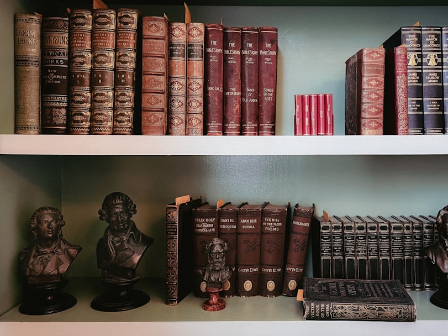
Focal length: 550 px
**What distance separates the ornate embossed book cover at (356, 300) from the camera in centimeters? Answer in a sentence.**
Judging by eye, the ornate embossed book cover at (356, 300) is 104.8 centimeters from the camera.

**What distance separates the hardcover book at (27, 73) from the camera in centimeters? Answer in a sentence.**
Judging by eye, the hardcover book at (27, 73) is 106.6 centimeters from the camera.

**What distance separates the brown leather book at (125, 70) from the camera in centimeters? Answer in a sentence.**
Judging by eye, the brown leather book at (125, 70) is 106.5 centimeters from the camera.

**What distance separates the small bust figurine at (120, 238) from the camera in centimeters? Answer in a sentence.**
Judging by eye, the small bust figurine at (120, 238) is 110.4 centimeters from the camera.

**What distance separates the spot at pixel (70, 89) from the camera in centimeters? Answer in a sentence.**
Judging by eye, the spot at pixel (70, 89) is 106.7 centimeters from the camera.

**What distance separates the spot at pixel (265, 92) from the camera in centimeters? Answer in a sentence.**
Judging by eye, the spot at pixel (265, 92) is 110.1 centimeters from the camera.

